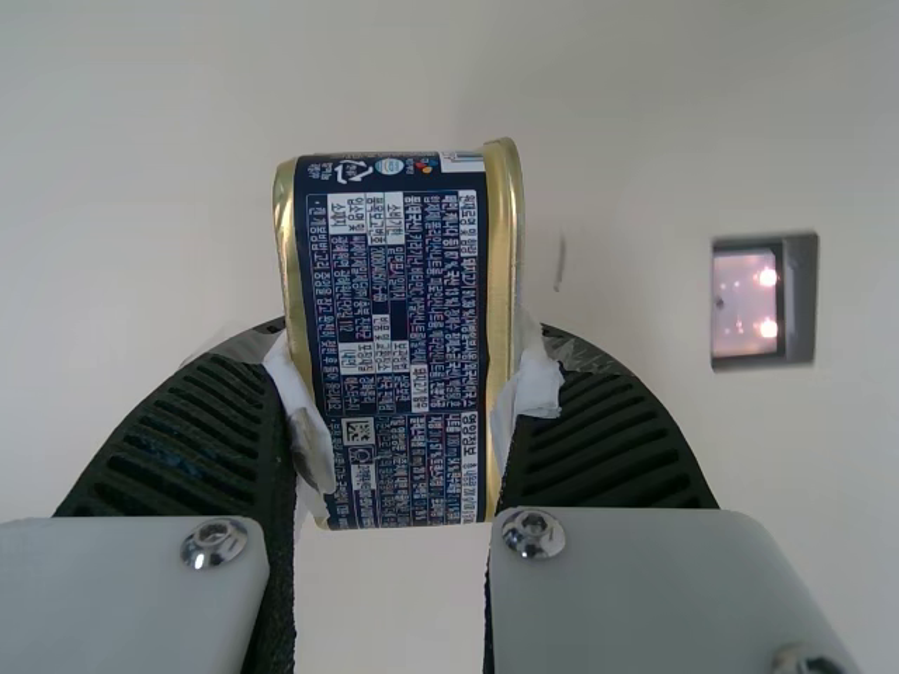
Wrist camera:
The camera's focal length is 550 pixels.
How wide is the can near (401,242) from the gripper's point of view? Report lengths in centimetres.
4.3cm
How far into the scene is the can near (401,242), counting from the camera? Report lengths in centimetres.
10.0cm
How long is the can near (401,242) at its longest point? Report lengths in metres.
0.077m
